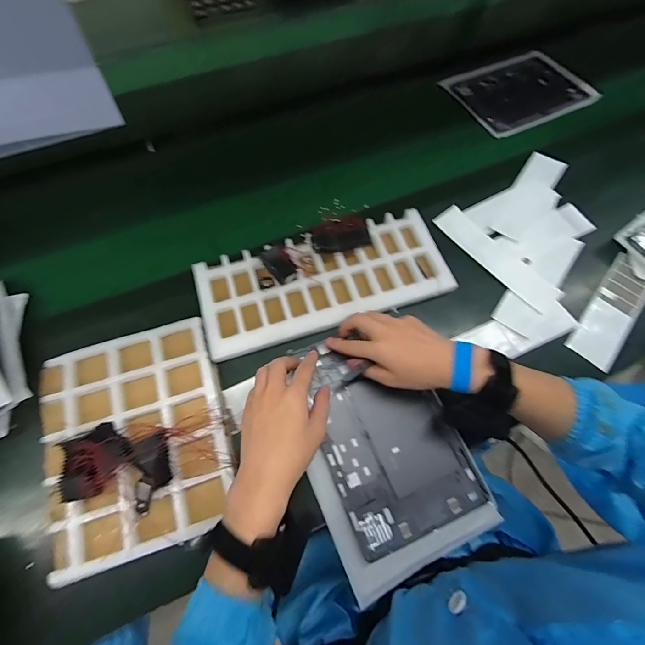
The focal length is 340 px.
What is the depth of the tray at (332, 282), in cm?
52.5
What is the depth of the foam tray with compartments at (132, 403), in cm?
42.7
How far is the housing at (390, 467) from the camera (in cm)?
44.1
